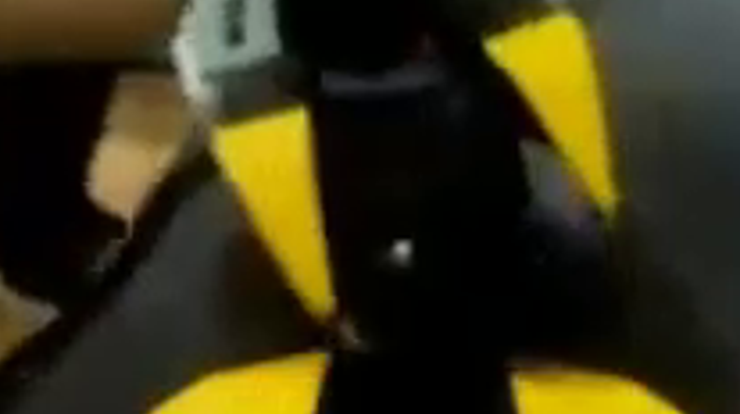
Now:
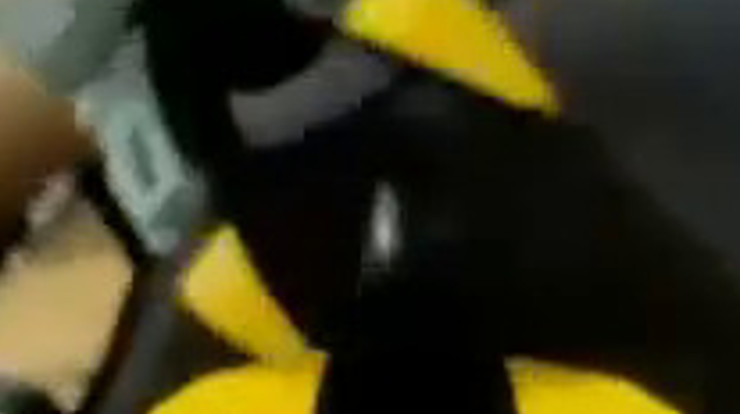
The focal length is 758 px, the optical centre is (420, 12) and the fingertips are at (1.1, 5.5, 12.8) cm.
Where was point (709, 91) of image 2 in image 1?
out of view
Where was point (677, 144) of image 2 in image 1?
[720, 238]
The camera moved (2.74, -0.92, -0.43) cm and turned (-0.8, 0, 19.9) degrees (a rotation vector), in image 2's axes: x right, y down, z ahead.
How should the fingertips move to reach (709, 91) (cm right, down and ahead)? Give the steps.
In image 1: out of view, so can't triangulate
Depth ≈ 21.1 cm
Right of the camera ≈ 8.5 cm
Down from the camera ≈ 2.3 cm
From the fingertips = (right, down, depth) − fingertips = (8.5, 2.3, 21.1) − (1.1, 5.5, 12.8) = (7.4, -3.2, 8.3) cm
Between the fingers? no
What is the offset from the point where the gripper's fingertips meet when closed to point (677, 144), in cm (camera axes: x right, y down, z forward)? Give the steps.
In image 1: (720, 238)
Lens distortion: too large to triangulate
Depth ≈ 18.8 cm
Right of the camera ≈ 6.7 cm
Down from the camera ≈ 3.5 cm
From the fingertips = (right, down, depth) − fingertips = (6.7, 3.5, 18.8) − (1.1, 5.5, 12.8) = (5.6, -2.0, 6.0) cm
Between the fingers? no
